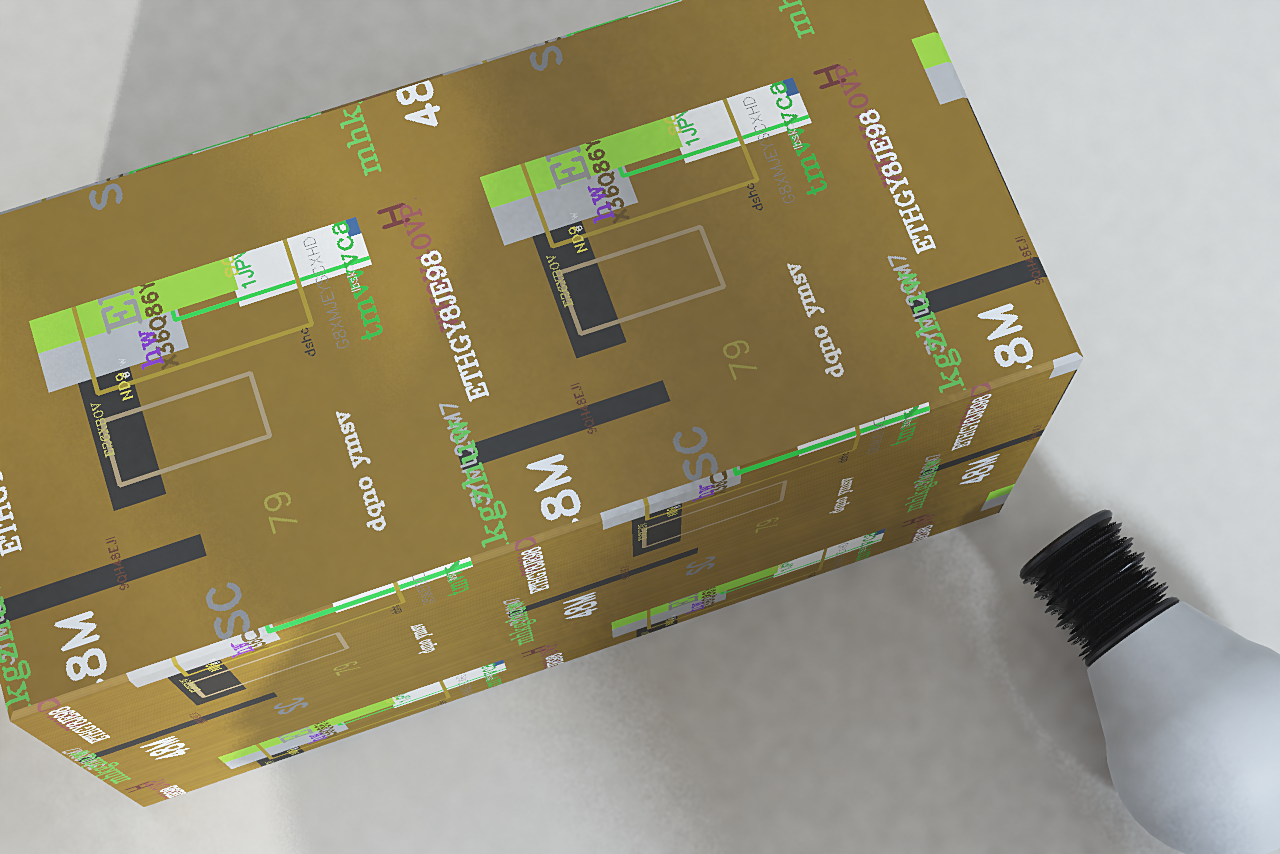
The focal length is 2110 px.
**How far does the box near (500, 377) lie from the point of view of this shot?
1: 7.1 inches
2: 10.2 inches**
2

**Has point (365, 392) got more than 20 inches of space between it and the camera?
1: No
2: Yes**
1

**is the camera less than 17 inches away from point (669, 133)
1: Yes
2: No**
1

